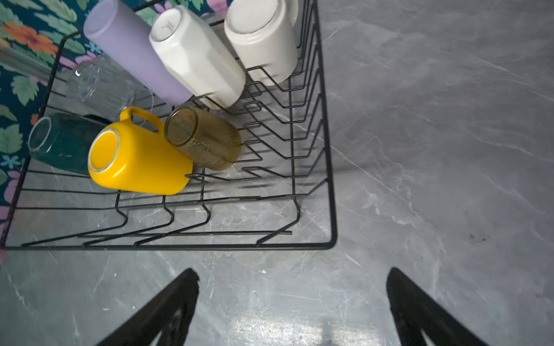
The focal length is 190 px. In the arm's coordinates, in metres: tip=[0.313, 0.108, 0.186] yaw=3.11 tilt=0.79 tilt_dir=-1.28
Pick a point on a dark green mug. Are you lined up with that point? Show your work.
Dark green mug: at (62, 135)
Spot straight below the gripper: (327, 247)
Gap right in the picture ~ -0.323 m
Gap up in the picture ~ 0.129 m
Picture right, in the arm's axes = (cos(yaw), sin(yaw)) = (cos(3.11), sin(3.11)) = (-1.000, 0.032)
Picture up, in the arm's axes = (-sin(yaw), cos(yaw)) = (-0.032, -1.000)
Move = gap right * picture right + gap up * picture up = -0.323 * (-1.000, 0.032) + 0.129 * (-0.032, -1.000) = (0.319, -0.139) m
New position = tip + move = (0.313, 0.108) + (0.319, -0.139) = (0.632, -0.031) m
Length of the move = sqrt(0.319**2 + (-0.139)**2) = 0.348 m
Lined up (within 0.02 m)? 0.348 >= 0.02, so no
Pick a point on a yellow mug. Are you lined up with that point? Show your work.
Yellow mug: at (135, 162)
Spot straight below the gripper: (327, 247)
Gap right in the picture ~ -0.209 m
Gap up in the picture ~ 0.089 m
Picture right, in the arm's axes = (cos(yaw), sin(yaw)) = (cos(3.11), sin(3.11)) = (-1.000, 0.032)
Picture up, in the arm's axes = (-sin(yaw), cos(yaw)) = (-0.032, -1.000)
Move = gap right * picture right + gap up * picture up = -0.209 * (-1.000, 0.032) + 0.089 * (-0.032, -1.000) = (0.206, -0.096) m
New position = tip + move = (0.313, 0.108) + (0.206, -0.096) = (0.519, 0.012) m
Length of the move = sqrt(0.206**2 + (-0.096)**2) = 0.227 m
Lined up (within 0.02 m)? 0.227 >= 0.02, so no
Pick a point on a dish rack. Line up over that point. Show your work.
Dish rack: at (262, 204)
Spot straight below the gripper: (327, 247)
Gap right in the picture ~ -0.094 m
Gap up in the picture ~ 0.053 m
Picture right, in the arm's axes = (cos(yaw), sin(yaw)) = (cos(3.11), sin(3.11)) = (-1.000, 0.032)
Picture up, in the arm's axes = (-sin(yaw), cos(yaw)) = (-0.032, -1.000)
Move = gap right * picture right + gap up * picture up = -0.094 * (-1.000, 0.032) + 0.053 * (-0.032, -1.000) = (0.092, -0.056) m
New position = tip + move = (0.313, 0.108) + (0.092, -0.056) = (0.405, 0.052) m
Length of the move = sqrt(0.092**2 + (-0.056)**2) = 0.108 m
Lined up before moving (within 0.02 m)? 0.108 >= 0.02, so no
